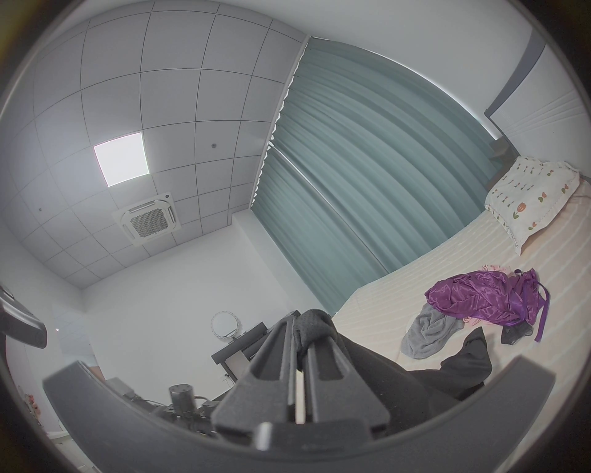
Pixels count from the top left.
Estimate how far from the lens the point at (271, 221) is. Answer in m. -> 3.161 metres
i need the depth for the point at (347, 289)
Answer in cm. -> 232.8 centimetres
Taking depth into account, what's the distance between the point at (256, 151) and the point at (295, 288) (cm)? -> 255.0 centimetres
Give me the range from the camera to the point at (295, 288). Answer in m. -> 2.984 metres
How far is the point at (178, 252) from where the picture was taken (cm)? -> 280.0 centimetres
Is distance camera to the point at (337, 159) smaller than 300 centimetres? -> yep
